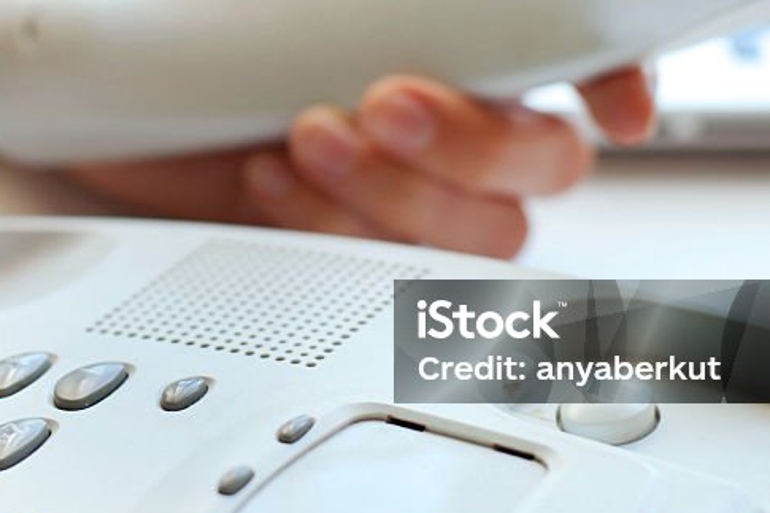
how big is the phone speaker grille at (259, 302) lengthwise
Around 60mm
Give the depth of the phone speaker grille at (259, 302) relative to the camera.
Around 446mm
